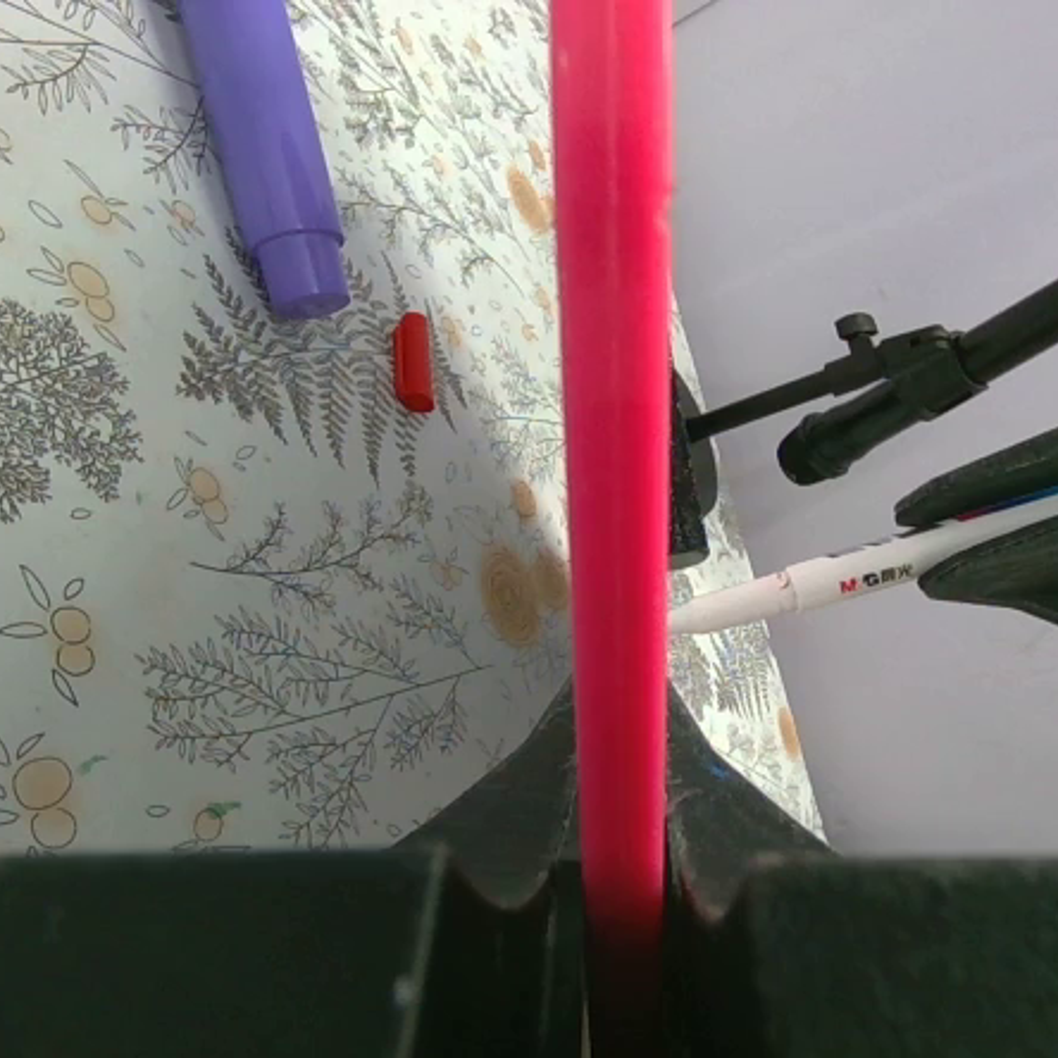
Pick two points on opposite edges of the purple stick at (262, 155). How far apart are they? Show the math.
Actual span: about 3.0 cm
Endpoints: (222, 166), (317, 142)
Apparent span = sqrt((317 - 222)^2 + (166 - 142)^2) = 98 px
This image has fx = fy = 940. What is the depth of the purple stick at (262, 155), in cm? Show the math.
Distance = focal length * actual span / apparent span = 940 * 3.0 / 98 = 28.8 cm
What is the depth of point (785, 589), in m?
0.192
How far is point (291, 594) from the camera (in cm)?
27.9
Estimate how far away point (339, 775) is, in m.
0.276
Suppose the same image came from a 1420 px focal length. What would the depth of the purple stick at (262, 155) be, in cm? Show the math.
Distance = focal length * actual span / apparent span = 1420 * 3.0 / 98 = 43.5 cm
